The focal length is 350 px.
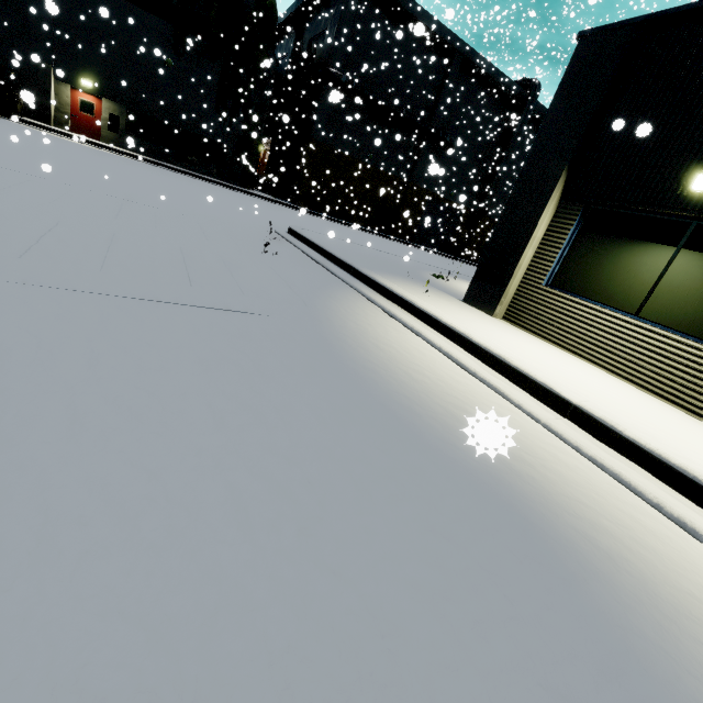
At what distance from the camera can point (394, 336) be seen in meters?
4.57

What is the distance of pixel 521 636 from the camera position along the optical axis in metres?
1.39

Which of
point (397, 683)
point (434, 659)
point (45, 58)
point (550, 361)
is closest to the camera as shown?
point (397, 683)

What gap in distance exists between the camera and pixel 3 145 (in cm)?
923

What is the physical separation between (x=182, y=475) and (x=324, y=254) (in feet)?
24.8

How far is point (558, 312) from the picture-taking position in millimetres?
6195

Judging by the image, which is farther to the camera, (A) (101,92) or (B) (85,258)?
(A) (101,92)

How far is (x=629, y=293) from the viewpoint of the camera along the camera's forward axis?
5.43m

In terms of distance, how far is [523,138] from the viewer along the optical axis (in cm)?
3584

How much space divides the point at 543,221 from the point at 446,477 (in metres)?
6.01

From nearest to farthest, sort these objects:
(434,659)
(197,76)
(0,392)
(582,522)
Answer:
(434,659)
(0,392)
(582,522)
(197,76)

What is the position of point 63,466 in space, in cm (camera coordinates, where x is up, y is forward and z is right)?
(-47, 144, -118)

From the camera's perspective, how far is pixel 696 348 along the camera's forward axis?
4645 mm

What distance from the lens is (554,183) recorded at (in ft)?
20.4

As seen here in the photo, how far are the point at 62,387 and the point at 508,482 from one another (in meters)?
2.71

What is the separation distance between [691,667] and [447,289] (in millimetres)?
8031

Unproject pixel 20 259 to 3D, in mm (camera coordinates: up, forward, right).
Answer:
(811, 3109, -2930)

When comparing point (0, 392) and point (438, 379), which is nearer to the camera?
point (0, 392)

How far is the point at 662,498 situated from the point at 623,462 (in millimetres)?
416

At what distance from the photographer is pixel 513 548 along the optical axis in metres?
1.81

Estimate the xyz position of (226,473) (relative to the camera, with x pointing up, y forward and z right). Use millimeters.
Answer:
(-578, 1658, -588)

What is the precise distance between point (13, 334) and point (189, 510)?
67.4 inches

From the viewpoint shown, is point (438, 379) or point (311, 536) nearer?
point (311, 536)
